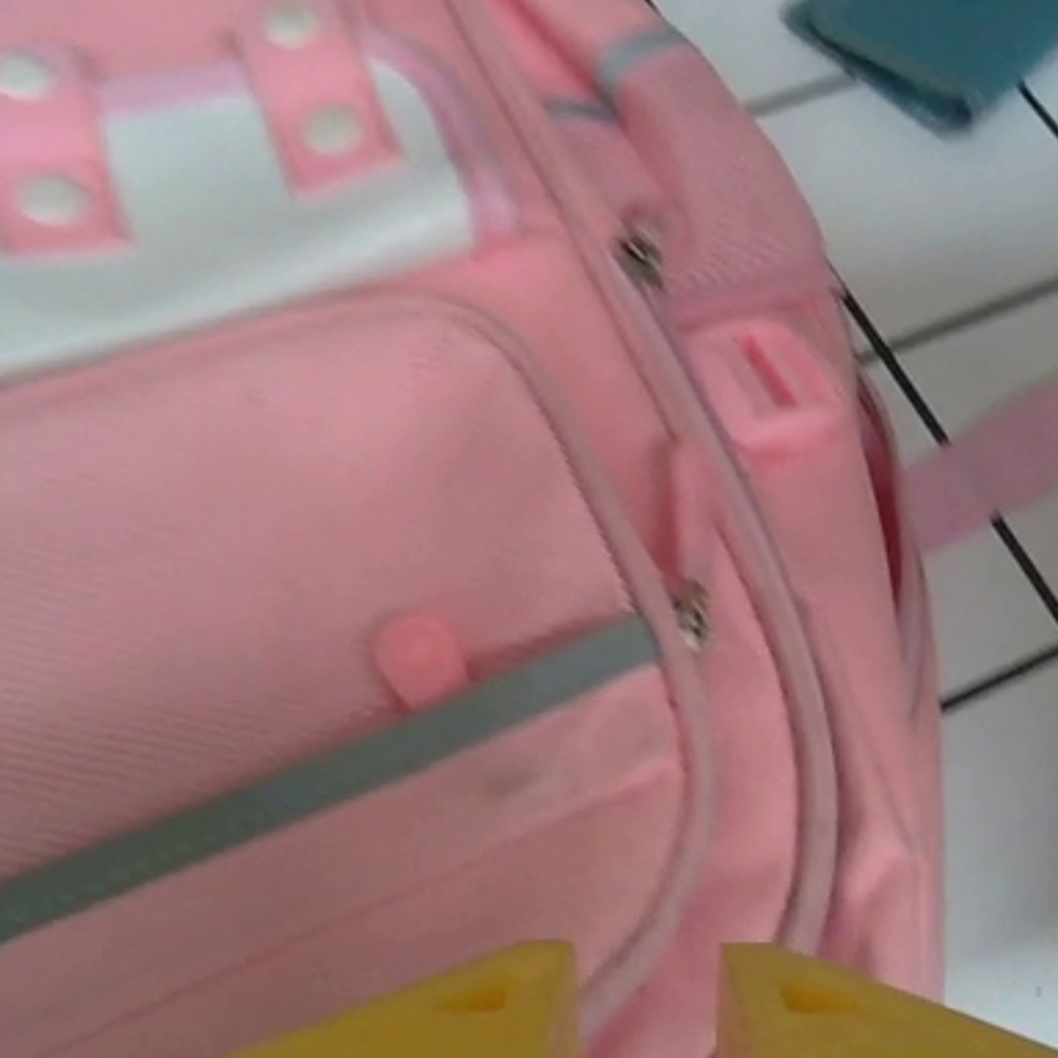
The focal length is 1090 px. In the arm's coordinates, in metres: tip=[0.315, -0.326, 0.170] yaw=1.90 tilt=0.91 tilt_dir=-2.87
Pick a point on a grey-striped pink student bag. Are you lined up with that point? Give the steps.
Grey-striped pink student bag: pixel (172, 618)
Where the gripper would land if lowered vertically: (604, 1044)
Error right in the image: about -0.074 m
Error up in the image: about 0.067 m
Image right, in the arm's axes = (cos(yaw), sin(yaw)) = (cos(1.90), sin(1.90)) = (-0.323, 0.946)
Image up, in the arm's axes = (-sin(yaw), cos(yaw)) = (-0.946, -0.323)
Move = error right * image right + error up * image up = -0.074 * (-0.323, 0.946) + 0.067 * (-0.946, -0.323) = (-0.039, -0.092) m
New position = tip + move = (0.315, -0.326) + (-0.039, -0.092) = (0.276, -0.418) m
Length of the move = sqrt((-0.039)^2 + (-0.092)^2) = 0.100 m
Lined up (within 0.02 m)? 0.100 >= 0.02, so no
